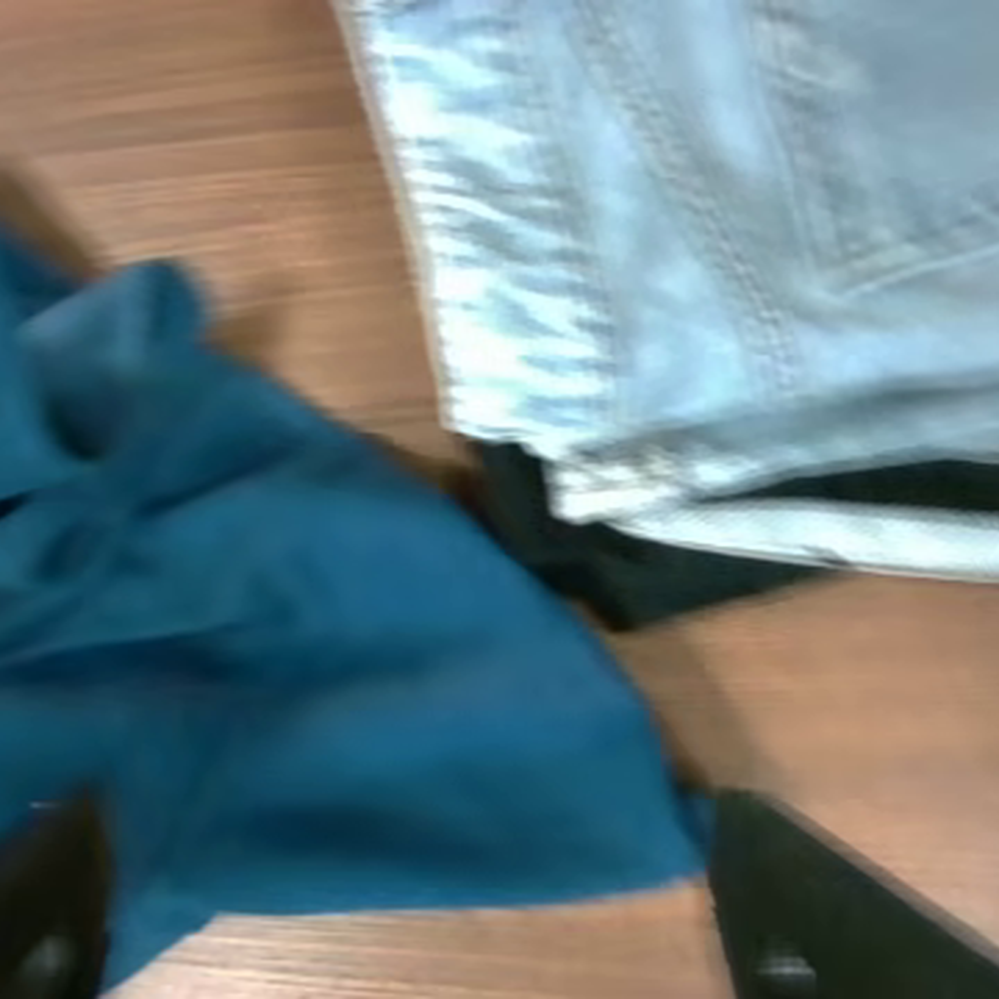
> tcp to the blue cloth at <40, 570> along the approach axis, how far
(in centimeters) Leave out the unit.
21
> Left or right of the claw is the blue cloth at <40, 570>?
left
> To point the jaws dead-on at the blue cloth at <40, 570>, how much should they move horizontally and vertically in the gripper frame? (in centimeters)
left: 14, then down: 9
